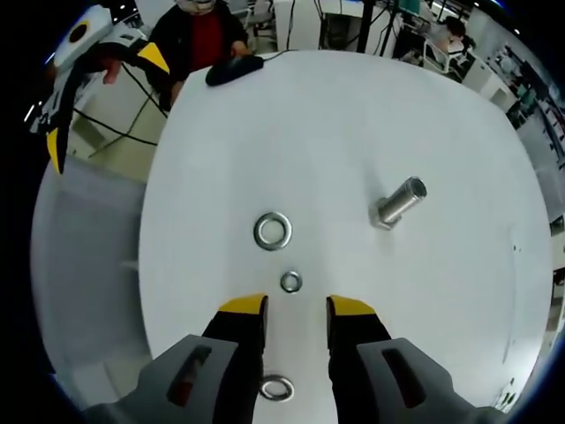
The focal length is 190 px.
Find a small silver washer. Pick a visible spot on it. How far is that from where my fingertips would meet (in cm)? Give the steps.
Where the fingertips would meet: at (294, 302), depth: about 12.5 cm
Small silver washer: at (269, 216), depth: about 17.6 cm
Forward = object depth - fingertip depth = 17.6 - 12.5 = 5.1 cm
Right of the fingertips: about -2.2 cm
Down from the fingertips: about -6.1 cm
Distance = sqrt(forward^2 + right^2 + down^2) = sqrt(5.1^2 + (-2.2)^2 + (-6.1)^2) = 8.2 cm
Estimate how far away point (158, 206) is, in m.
0.19
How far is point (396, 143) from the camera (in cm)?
20.0
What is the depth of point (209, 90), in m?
0.25
